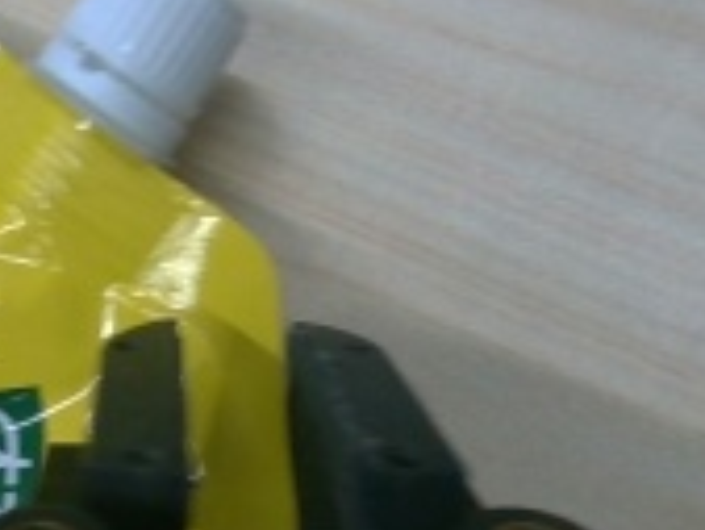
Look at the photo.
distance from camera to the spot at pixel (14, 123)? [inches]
4.4 in
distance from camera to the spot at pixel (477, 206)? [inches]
4.9 in
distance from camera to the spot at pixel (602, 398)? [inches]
4.6 in
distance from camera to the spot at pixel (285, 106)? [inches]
5.1 in
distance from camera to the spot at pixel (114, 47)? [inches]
4.4 in
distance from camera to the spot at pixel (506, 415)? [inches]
4.6 in
